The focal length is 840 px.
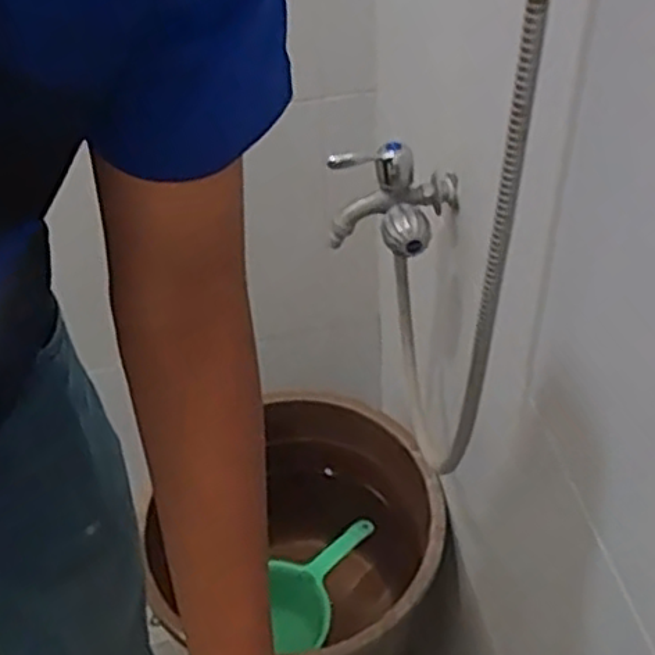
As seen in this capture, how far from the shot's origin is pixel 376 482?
1166 mm

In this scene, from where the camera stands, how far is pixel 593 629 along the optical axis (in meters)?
0.619

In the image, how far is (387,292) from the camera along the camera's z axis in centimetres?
125.9

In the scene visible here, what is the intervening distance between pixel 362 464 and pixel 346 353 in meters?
0.222

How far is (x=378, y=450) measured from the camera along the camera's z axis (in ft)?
3.748

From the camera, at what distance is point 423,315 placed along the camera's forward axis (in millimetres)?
944

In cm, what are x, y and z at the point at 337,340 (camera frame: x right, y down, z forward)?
(1.7, 2.0, 132.5)

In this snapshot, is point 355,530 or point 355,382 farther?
point 355,382

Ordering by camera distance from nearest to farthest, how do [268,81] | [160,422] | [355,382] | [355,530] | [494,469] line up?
[268,81] < [160,422] < [494,469] < [355,530] < [355,382]

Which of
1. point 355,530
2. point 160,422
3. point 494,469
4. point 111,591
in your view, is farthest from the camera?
point 355,530

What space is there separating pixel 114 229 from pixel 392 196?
39.5cm

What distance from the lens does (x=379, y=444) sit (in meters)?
1.139

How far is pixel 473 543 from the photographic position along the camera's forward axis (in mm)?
935

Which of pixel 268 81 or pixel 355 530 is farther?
pixel 355 530

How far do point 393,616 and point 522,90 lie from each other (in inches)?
25.42

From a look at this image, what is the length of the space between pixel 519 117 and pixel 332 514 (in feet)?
2.709

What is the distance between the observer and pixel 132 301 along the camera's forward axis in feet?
1.365

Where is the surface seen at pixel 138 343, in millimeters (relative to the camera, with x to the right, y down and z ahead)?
(-97, 8, 430)

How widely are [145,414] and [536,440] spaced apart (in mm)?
355

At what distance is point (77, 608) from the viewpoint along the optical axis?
2.116 ft

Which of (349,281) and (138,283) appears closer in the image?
(138,283)

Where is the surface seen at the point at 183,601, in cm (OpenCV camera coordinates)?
(-7.8, 15.0, 46.9)

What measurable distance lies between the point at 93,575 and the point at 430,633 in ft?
2.456
